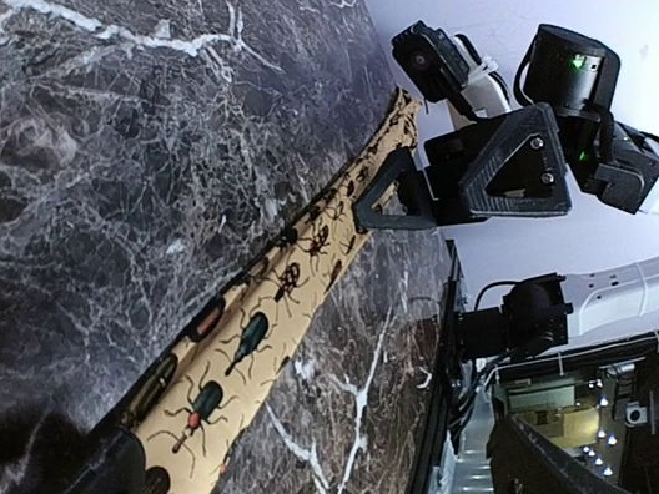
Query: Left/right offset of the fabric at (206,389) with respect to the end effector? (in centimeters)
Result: 3.5 centimeters left.
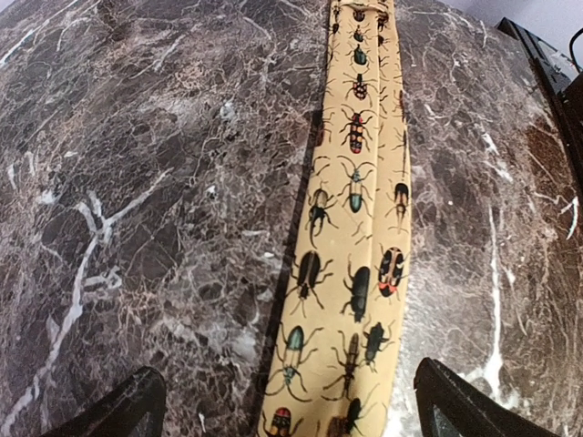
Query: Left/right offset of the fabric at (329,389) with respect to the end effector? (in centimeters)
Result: 1.6 centimeters right.
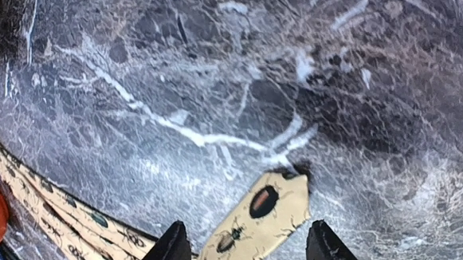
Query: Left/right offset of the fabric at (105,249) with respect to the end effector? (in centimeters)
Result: 12.4 centimeters left.
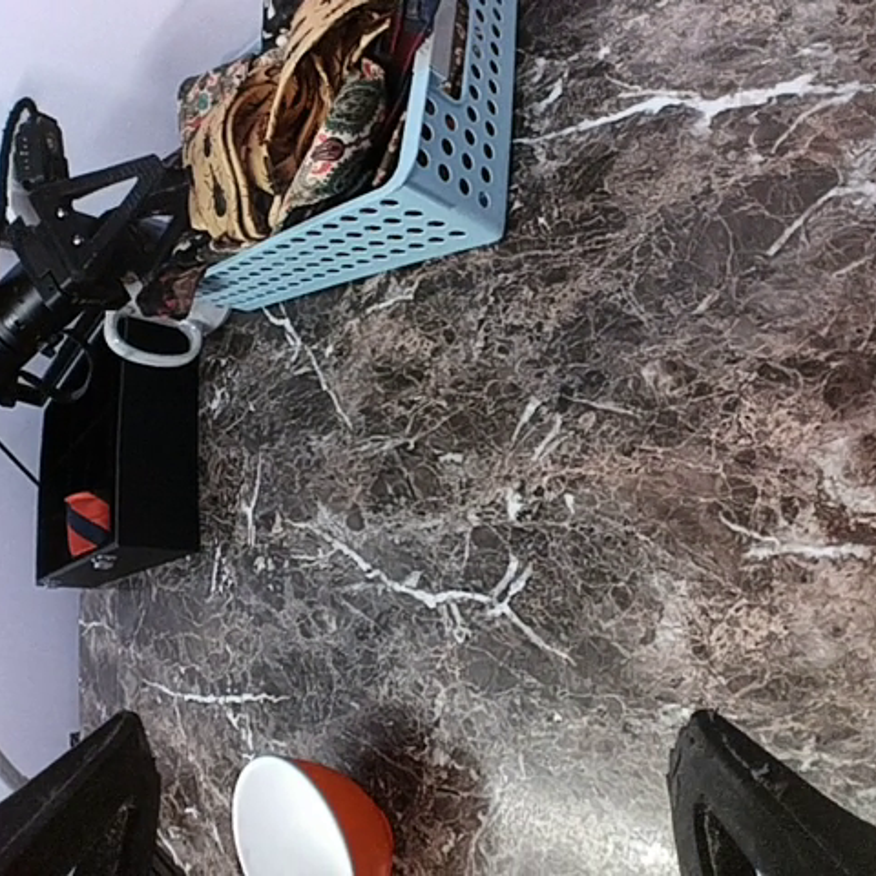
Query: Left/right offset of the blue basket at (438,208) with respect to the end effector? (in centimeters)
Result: 1.1 centimeters right.
